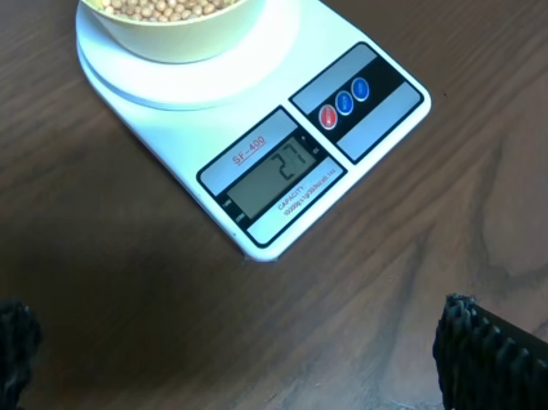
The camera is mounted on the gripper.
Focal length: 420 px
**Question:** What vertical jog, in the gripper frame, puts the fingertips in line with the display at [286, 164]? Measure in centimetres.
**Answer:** down: 2.4 centimetres

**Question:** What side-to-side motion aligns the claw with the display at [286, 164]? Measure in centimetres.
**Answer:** right: 2.7 centimetres

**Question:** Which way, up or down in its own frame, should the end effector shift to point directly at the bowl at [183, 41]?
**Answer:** up

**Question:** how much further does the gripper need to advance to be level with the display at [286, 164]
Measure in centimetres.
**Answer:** approx. 14.4 centimetres

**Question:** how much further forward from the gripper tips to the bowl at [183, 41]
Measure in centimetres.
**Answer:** approx. 15.1 centimetres

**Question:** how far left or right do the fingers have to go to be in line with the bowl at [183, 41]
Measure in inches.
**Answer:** left: 1.1 inches

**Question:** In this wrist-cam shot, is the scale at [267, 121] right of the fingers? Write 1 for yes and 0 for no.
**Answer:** 1

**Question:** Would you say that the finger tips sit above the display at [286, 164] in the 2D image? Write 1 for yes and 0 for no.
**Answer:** 0

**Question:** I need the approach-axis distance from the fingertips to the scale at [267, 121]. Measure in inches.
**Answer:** approx. 6.4 inches

